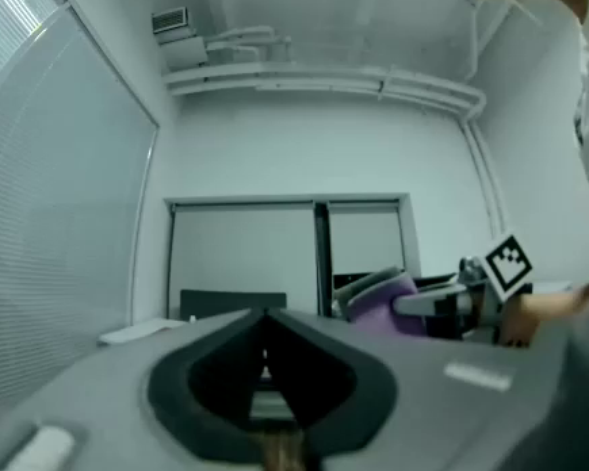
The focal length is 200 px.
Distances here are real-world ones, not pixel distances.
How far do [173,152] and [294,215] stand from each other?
1.45m

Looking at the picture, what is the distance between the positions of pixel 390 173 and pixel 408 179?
0.662ft

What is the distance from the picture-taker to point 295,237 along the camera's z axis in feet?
6.32

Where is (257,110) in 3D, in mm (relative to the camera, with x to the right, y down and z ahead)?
(-368, -1391, 1986)

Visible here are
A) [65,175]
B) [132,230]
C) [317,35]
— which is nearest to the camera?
[65,175]

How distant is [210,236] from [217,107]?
4.930ft

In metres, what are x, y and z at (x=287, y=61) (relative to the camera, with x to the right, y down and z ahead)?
(0.003, -1.623, 1.530)

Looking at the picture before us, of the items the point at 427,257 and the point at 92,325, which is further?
the point at 427,257

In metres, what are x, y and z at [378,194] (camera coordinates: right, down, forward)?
(0.819, -0.382, 1.940)

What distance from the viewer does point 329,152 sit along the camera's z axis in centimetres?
195.1

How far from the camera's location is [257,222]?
191.0cm

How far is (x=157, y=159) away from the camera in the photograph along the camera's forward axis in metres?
1.55

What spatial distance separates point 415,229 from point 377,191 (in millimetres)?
514

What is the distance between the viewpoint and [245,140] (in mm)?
1900

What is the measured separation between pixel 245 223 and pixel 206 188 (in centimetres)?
50.8

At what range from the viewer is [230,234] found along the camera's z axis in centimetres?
186.0

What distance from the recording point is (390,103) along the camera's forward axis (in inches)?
85.66

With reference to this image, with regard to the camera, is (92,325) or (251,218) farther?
(251,218)

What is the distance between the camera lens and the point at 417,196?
1945mm

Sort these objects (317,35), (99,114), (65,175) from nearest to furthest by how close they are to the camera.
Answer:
(65,175)
(99,114)
(317,35)

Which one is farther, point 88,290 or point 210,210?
point 210,210

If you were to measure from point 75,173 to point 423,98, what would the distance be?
3.37 meters

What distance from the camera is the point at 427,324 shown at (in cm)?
27.2
